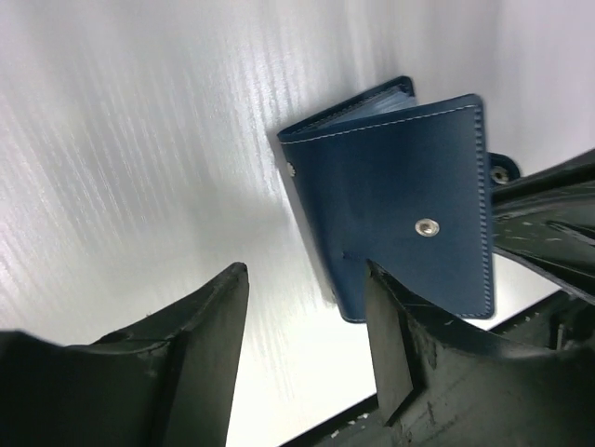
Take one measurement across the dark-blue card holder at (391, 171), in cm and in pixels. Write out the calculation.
Real size ≈ 7.9 cm
Edge pixels: (300, 201), (489, 196)
Apparent size = √((489 - 300)² + (201 - 196)²) = 189 px
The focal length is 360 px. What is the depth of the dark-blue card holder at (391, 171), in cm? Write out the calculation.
Depth = focal length × real size / apparent size = 360 × 7.9 / 189 = 15.0 cm
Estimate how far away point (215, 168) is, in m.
0.155
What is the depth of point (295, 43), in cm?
15.2
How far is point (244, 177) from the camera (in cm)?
16.1
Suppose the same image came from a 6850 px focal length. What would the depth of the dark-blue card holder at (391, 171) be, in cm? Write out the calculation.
Depth = focal length × real size / apparent size = 6850 × 7.9 / 189 = 286.3 cm
